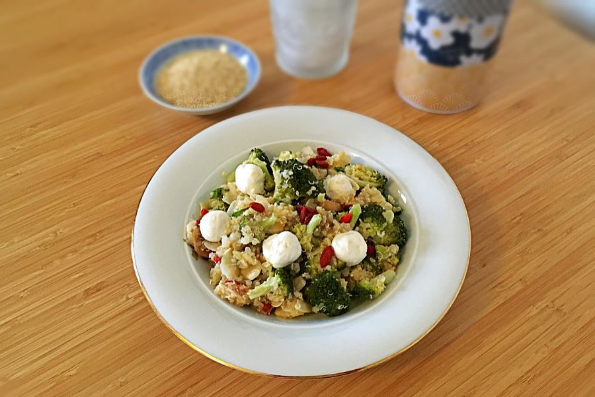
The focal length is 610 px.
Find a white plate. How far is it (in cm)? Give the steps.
Location: (309, 331)
Edge pixels: (132, 247), (468, 249)
Size in pixels = √((468 - 132)² + (249 - 247)²) = 336 px
Actual size ≈ 22.3 cm
Distance = focal length · actual size / size in pixels = 610 · 22.3 / 336 = 40.5 cm
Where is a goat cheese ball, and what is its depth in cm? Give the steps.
Location: (281, 249)
Edge pixels: (263, 254), (301, 245)
Size in pixels = √((301 - 263)² + (254 - 245)²) = 39 px
Actual size ≈ 2.6 cm
Distance = focal length · actual size / size in pixels = 610 · 2.6 / 39 = 40.7 cm
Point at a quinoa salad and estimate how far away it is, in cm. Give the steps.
Location: (299, 234)
Edge pixels: (184, 238), (406, 230)
Size in pixels = √((406 - 184)² + (238 - 230)²) = 222 px
Actual size ≈ 15.3 cm
Distance = focal length · actual size / size in pixels = 610 · 15.3 / 222 = 42.0 cm
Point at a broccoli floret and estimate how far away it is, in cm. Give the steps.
Location: (294, 180)
Edge pixels: (273, 171), (322, 192)
Size in pixels = √((322 - 273)² + (192 - 171)²) = 53 px
Actual size ≈ 3.8 cm
Distance = focal length · actual size / size in pixels = 610 · 3.8 / 53 = 43.7 cm
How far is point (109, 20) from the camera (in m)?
0.651
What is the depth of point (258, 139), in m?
0.478
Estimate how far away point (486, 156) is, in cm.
50.9
